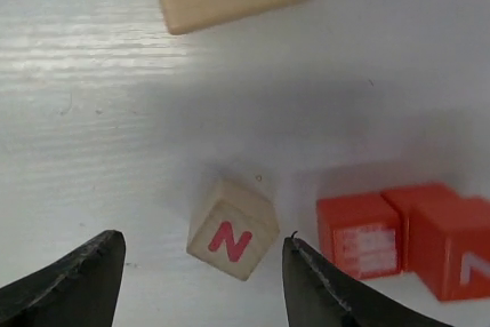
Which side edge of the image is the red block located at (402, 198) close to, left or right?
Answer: right
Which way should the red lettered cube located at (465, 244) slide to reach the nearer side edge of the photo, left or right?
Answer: right
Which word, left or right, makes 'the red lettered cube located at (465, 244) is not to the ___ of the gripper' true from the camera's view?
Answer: left
